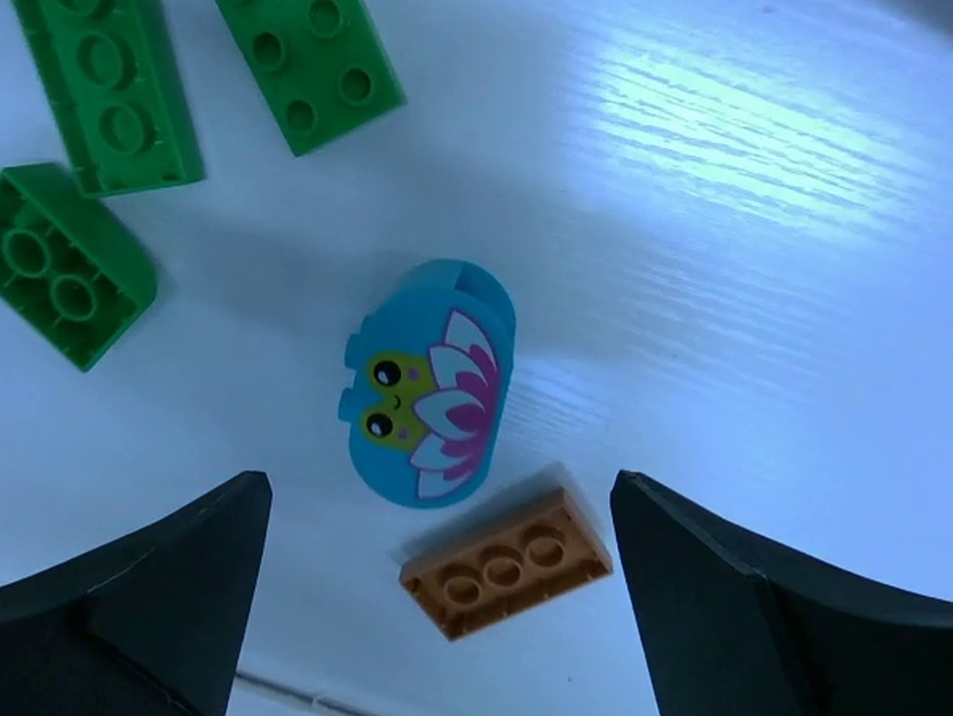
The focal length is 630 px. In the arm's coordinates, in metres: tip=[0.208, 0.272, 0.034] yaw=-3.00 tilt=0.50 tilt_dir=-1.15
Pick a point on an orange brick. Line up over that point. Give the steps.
Orange brick: at (507, 562)
Spot straight below the gripper: (450, 448)
Offset right in the picture ≈ 0.014 m
Offset up in the picture ≈ -0.055 m
Picture right, in the arm's axes = (cos(yaw), sin(yaw)) = (cos(-3.00), sin(-3.00)) = (-0.990, -0.141)
Picture up, in the arm's axes = (-sin(yaw), cos(yaw)) = (0.141, -0.990)
Move = offset right * picture right + offset up * picture up = 0.014 * (-0.990, -0.141) + (-0.055) * (0.141, -0.990) = (-0.022, 0.052) m
New position = tip + move = (0.208, 0.272) + (-0.022, 0.052) = (0.186, 0.324) m
Distance to move = sqrt((-0.022)^2 + 0.052^2) = 0.056 m
Lined up already (within 0.02 m)? 0.056 >= 0.02, so no
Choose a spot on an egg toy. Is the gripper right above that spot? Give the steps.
Egg toy: at (416, 386)
Spot straight below the gripper: (450, 448)
Offset right in the picture ≈ -0.009 m
Offset up in the picture ≈ 0.017 m
Picture right, in the arm's axes = (cos(yaw), sin(yaw)) = (cos(-3.00), sin(-3.00)) = (-0.990, -0.141)
Picture up, in the arm's axes = (-sin(yaw), cos(yaw)) = (0.141, -0.990)
Move = offset right * picture right + offset up * picture up = -0.009 * (-0.990, -0.141) + 0.017 * (0.141, -0.990) = (0.011, -0.016) m
New position = tip + move = (0.208, 0.272) + (0.011, -0.016) = (0.219, 0.256) m
Distance to move = sqrt(0.011^2 + (-0.016)^2) = 0.019 m
Lined up (within 0.02 m)? 0.019 < 0.02, so yes
